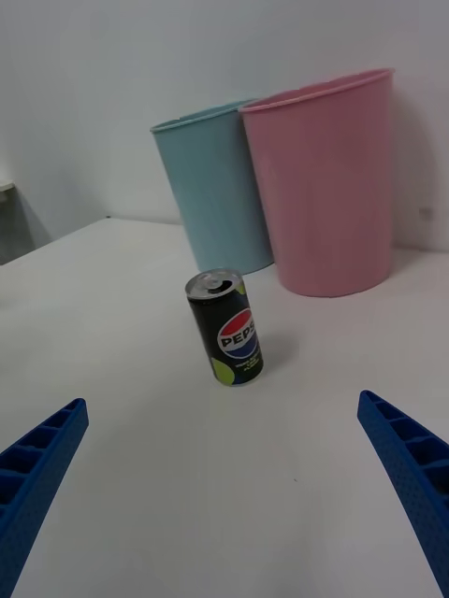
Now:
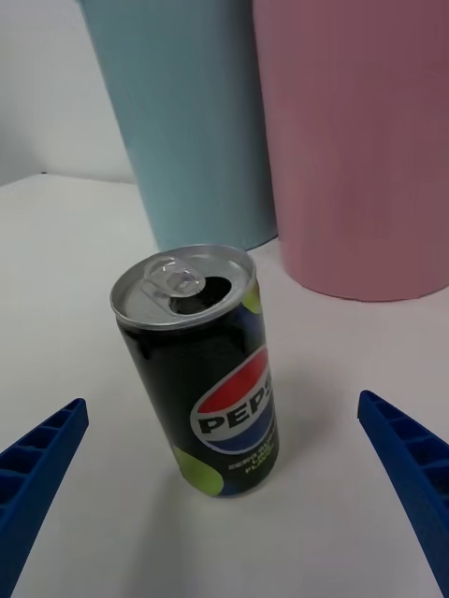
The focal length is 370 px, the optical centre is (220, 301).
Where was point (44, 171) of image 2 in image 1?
[108, 216]
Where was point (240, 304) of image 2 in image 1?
[234, 289]
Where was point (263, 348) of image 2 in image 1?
[247, 309]
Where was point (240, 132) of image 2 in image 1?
[247, 199]
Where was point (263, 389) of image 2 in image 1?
[249, 328]
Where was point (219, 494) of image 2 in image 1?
[233, 383]
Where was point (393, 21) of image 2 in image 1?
[308, 160]
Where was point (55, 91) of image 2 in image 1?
[122, 160]
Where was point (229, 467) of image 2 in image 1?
[236, 366]
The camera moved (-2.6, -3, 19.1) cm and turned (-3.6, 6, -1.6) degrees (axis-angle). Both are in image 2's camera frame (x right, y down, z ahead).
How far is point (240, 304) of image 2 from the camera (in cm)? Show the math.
Same point in image 1: (234, 289)
Lens distortion: small
With the camera's turn undone = (234, 289) rotated by (3.6, -6, 1.6) degrees = (196, 265)
Disparity in x = 196 - 240 = -44 px
Pixels from centre = 196 - 220 = -24 px
Depth = (focal length · move right - pixels from centre · move ahead) / disparity = (370 · (-2.6) - (-24) · 19.1) / (-44) = (-962 - (-458.4)) / (-44) = -503.6 / (-44) = 11.4 cm
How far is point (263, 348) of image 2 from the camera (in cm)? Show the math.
Same point in image 1: (247, 309)
Lens distortion: small
With the camera's turn undone = (247, 309) rotated by (3.6, -6, 1.6) degrees = (208, 286)
Disparity in y = 286 - 348 = -62 px
Pixels from centre = 286 - 301 = -15 px
Depth = (focal length · move down - pixels from centre · move ahead) / disparity = (370 · (-3) - (-15) · 19.1) / (-62) = (-1110 - (-286.5)) / (-62) = -823.5 / (-62) = 13.3 cm
